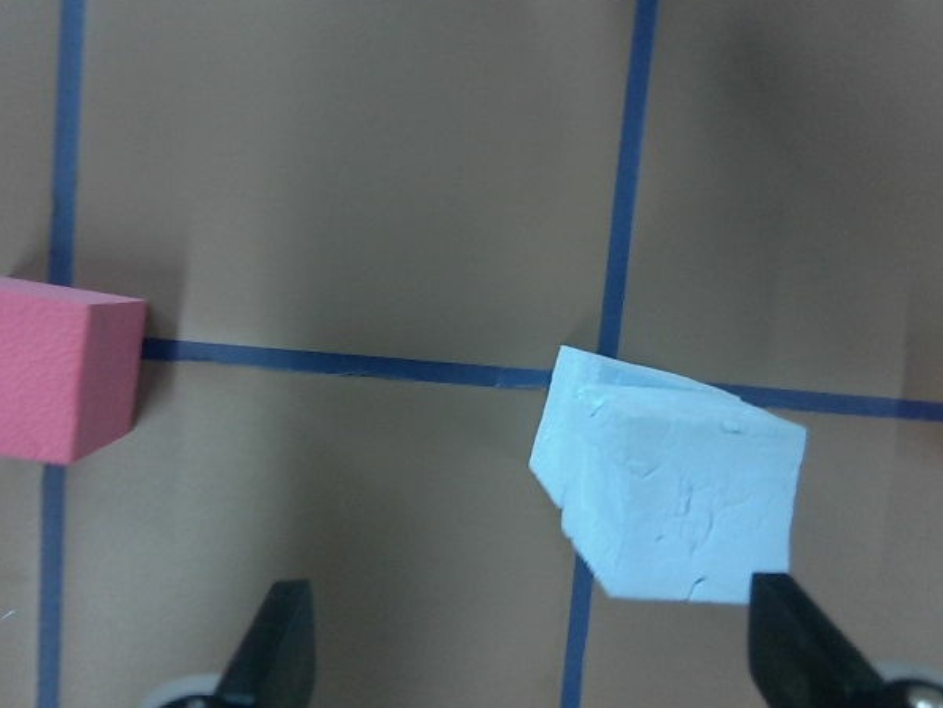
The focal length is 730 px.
The gripper must shift which way to line up with the top block at pixel (49, 354), left or right?

Left.

How much up-down offset separates the top block at pixel (49, 354) from the TCP's approach line in the tool frame? Spell it out.

Up by four centimetres.

How far forward, along the gripper's axis, is the top block at pixel (49, 354) from the tips of the jaws? Spell it out.

Ten centimetres.

